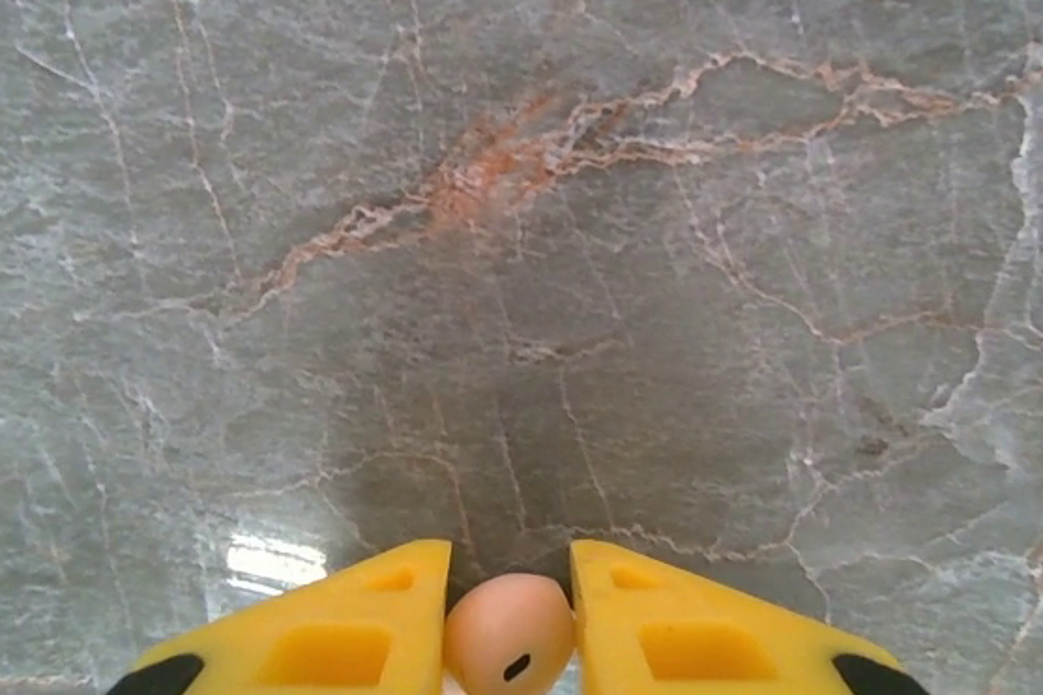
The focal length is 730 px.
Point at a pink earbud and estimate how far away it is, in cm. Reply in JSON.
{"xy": [514, 639], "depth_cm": 8.6}
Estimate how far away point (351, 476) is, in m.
0.092
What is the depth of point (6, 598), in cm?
9.7
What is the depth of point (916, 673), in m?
0.096
